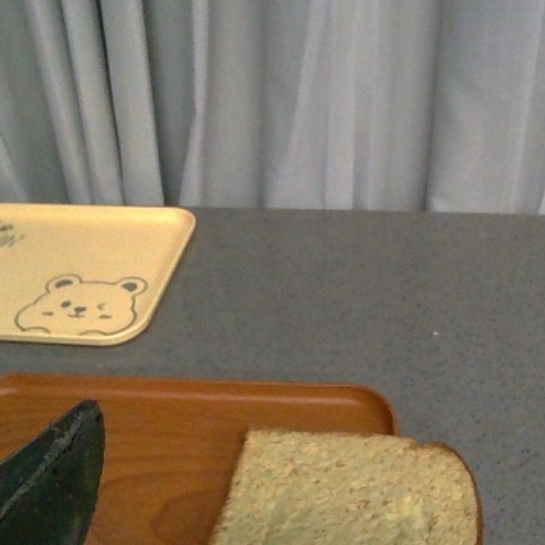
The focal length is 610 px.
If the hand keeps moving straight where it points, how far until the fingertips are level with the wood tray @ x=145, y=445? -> It's 22.3 centimetres.
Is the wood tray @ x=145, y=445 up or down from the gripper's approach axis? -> It's down.
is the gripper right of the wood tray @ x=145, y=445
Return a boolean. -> True
